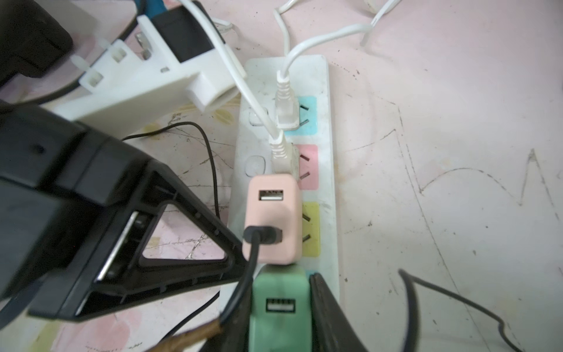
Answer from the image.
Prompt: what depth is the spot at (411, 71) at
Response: Estimated at 20.2 cm.

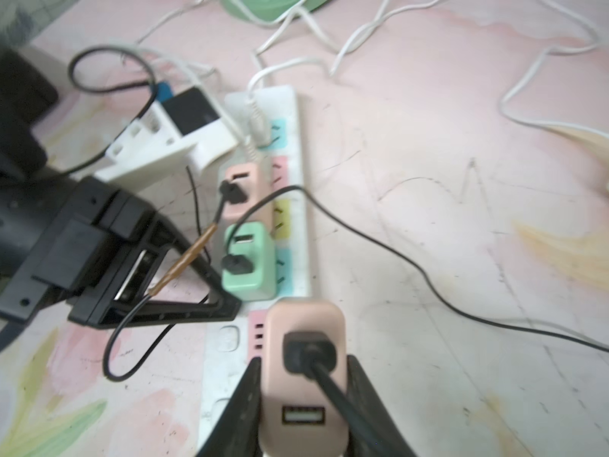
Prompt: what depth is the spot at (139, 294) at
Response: Estimated at 15.2 cm.

